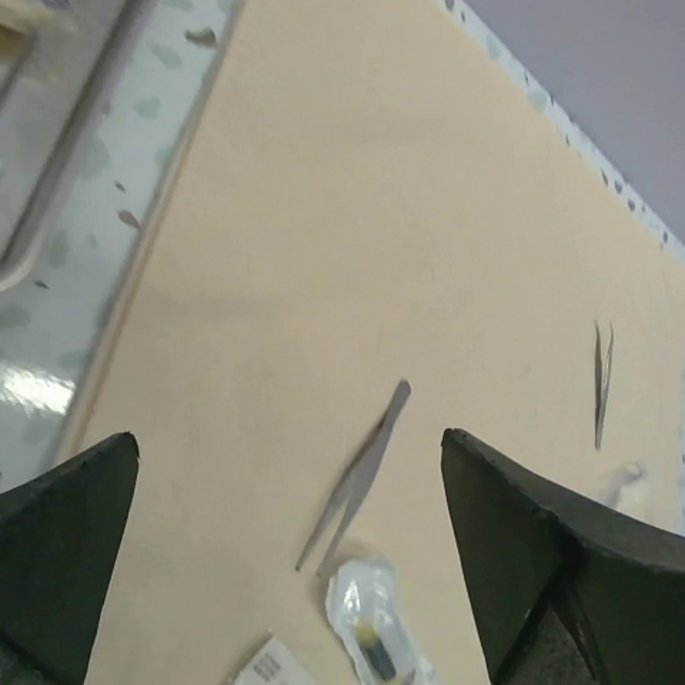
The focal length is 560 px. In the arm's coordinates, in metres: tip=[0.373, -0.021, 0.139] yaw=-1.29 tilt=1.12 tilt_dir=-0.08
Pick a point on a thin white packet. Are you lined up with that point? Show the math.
Thin white packet: pixel (363, 617)
Going straight down, the gripper lands at: (132, 438)
Error right in the picture ≈ 0.136 m
Error up in the picture ≈ -0.100 m
Picture right, in the arm's axes = (cos(yaw), sin(yaw)) = (cos(-1.29), sin(-1.29)) = (0.277, -0.961)
Picture up, in the arm's axes = (-sin(yaw), cos(yaw)) = (0.961, 0.277)
Move = error right × picture right + error up × picture up = 0.136 × (0.277, -0.961) + (-0.100) × (0.961, 0.277) = (-0.058, -0.158) m
New position = tip + move = (0.373, -0.021) + (-0.058, -0.158) = (0.315, -0.179) m
Distance to move = √((-0.058)² + (-0.158)²) = 0.168 m
Lined up (within 0.02 m)? 0.168 ≥ 0.02, so no
